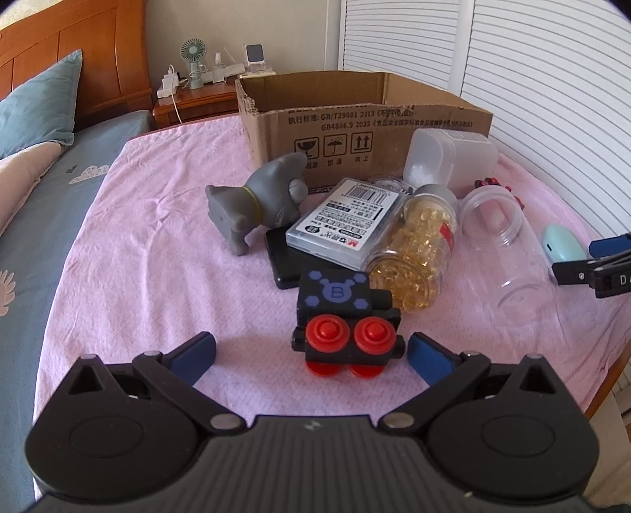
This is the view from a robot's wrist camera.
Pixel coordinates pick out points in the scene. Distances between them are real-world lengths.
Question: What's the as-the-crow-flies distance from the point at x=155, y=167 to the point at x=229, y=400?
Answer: 291 mm

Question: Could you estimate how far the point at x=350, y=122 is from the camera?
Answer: 215 mm

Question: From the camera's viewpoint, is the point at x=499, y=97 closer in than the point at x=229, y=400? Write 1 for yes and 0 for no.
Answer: 0

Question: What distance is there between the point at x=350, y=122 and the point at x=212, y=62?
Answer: 1157 mm

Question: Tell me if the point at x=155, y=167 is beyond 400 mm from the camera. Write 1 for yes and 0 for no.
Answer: 0

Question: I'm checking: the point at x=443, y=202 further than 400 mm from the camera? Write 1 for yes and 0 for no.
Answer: 0

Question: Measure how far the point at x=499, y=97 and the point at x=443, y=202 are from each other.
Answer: 560 mm

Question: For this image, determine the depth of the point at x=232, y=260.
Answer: 198 mm

